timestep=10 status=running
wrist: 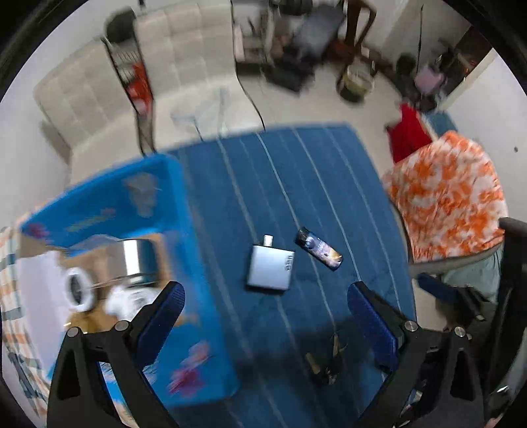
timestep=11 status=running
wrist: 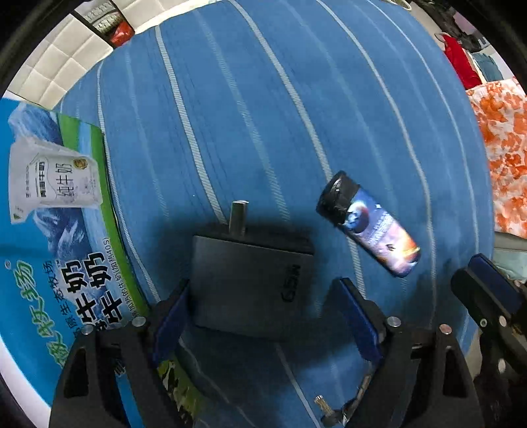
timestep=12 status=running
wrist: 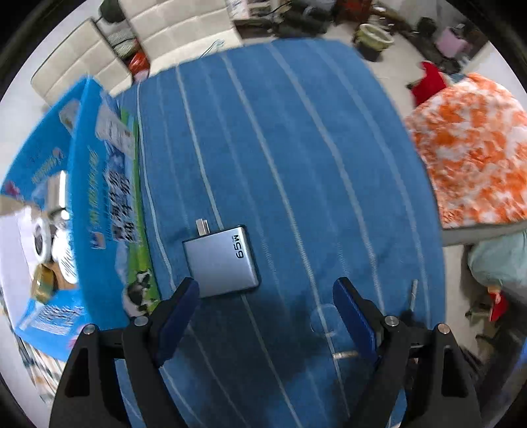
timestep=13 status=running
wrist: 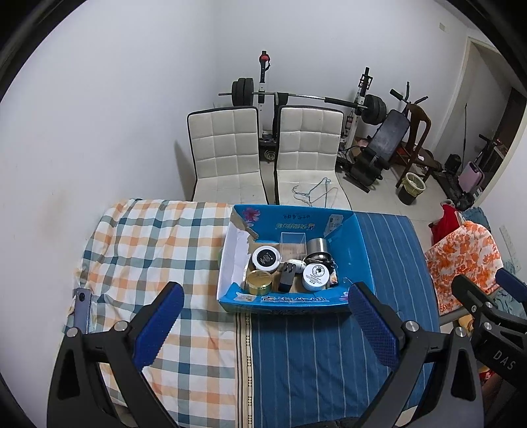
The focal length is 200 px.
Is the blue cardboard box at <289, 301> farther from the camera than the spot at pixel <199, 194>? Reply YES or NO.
NO
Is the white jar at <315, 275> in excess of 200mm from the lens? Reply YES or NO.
YES
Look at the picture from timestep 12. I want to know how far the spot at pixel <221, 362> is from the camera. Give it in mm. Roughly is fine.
173mm
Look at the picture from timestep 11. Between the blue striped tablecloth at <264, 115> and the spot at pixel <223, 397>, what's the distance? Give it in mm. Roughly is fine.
227mm
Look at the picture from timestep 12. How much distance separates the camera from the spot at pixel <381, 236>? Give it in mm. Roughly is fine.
179mm
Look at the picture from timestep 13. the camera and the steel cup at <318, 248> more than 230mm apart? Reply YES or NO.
YES
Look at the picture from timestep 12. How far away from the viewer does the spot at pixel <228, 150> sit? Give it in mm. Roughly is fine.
191mm
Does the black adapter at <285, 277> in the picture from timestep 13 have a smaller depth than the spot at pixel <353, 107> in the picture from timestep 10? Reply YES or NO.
YES
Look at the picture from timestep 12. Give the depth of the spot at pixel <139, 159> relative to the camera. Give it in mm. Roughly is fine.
193mm
